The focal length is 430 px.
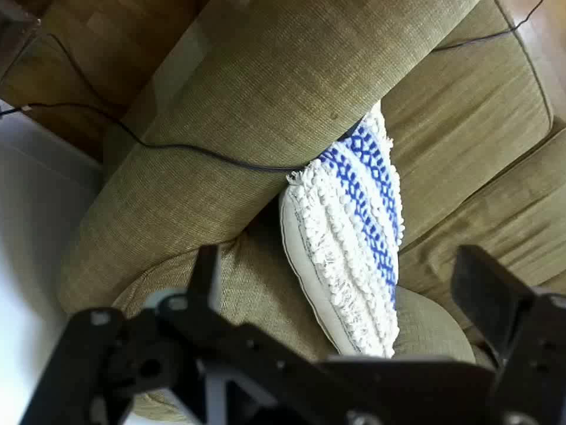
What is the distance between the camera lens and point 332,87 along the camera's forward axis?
0.602 m

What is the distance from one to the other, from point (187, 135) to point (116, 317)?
1.788 ft

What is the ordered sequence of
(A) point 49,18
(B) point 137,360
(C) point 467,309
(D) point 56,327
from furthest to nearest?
(A) point 49,18 → (D) point 56,327 → (C) point 467,309 → (B) point 137,360

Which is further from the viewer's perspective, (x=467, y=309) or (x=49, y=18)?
(x=49, y=18)

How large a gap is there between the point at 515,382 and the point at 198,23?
1.070 meters

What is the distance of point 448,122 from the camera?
0.982 metres

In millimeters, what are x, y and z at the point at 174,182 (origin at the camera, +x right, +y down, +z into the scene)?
(-162, -45, 637)

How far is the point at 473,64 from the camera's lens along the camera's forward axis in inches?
35.65

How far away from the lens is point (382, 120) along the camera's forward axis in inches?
36.48

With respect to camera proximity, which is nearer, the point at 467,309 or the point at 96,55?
the point at 467,309

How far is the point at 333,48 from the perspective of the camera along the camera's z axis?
575mm

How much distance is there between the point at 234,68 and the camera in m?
0.595

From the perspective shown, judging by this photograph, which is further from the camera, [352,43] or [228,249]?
[228,249]

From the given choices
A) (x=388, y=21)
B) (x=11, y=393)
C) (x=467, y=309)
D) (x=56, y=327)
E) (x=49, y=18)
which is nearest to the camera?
(x=467, y=309)

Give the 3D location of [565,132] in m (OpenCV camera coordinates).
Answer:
(0.698, -0.199, 1.129)

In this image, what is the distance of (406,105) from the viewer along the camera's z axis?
934 mm

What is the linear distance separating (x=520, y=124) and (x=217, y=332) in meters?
1.123

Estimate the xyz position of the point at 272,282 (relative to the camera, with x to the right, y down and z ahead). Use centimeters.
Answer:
(-2.0, 12.4, 76.6)

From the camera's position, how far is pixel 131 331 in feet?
0.356

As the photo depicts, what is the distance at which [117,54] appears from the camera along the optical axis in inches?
45.08

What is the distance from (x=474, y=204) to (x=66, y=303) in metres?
1.001

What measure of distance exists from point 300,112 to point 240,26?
14.8 centimetres

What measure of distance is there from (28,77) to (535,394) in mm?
1329
